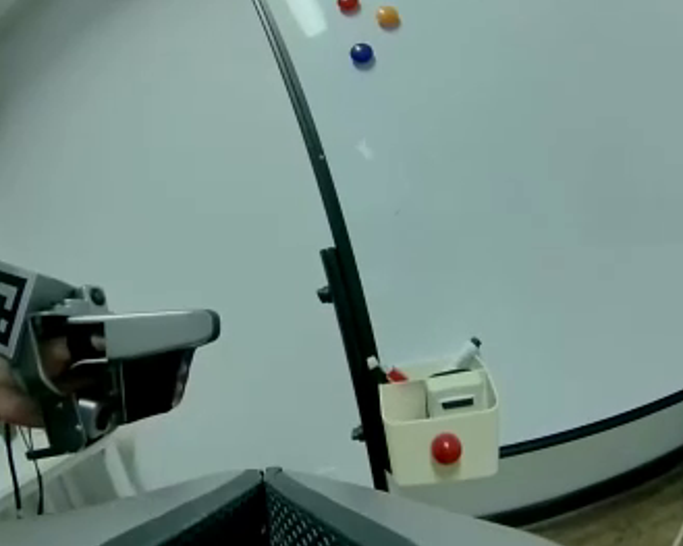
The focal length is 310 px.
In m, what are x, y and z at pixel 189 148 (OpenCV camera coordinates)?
(-0.557, -0.494, 1.080)

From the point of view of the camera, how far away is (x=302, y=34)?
0.385m

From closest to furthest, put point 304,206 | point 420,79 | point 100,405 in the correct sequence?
point 100,405 → point 420,79 → point 304,206

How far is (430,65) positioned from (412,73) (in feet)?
0.088

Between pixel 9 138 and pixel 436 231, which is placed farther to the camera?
pixel 9 138

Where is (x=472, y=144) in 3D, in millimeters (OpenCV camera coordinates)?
(161, -155, 374)

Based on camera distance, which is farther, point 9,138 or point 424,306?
point 9,138

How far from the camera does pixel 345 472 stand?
1.045 meters

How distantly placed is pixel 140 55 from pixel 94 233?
33.27 inches

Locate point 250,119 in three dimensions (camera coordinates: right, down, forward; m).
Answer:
(-0.311, -0.569, 1.068)

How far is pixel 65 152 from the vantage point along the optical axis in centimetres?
110.5

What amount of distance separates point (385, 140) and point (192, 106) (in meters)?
1.057

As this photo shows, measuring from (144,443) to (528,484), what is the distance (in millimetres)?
1565

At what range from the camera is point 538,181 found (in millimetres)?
369

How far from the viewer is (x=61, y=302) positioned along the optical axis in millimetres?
178

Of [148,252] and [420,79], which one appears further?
[148,252]

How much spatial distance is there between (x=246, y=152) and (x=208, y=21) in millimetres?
657

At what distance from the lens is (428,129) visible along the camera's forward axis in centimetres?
37.8

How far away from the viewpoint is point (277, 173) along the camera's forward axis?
1.059 metres

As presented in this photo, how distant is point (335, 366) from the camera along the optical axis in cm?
105.2

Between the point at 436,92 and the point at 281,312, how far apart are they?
84.3 centimetres

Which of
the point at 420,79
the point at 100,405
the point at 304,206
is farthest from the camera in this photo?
the point at 304,206

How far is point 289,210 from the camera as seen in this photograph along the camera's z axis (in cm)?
105.8
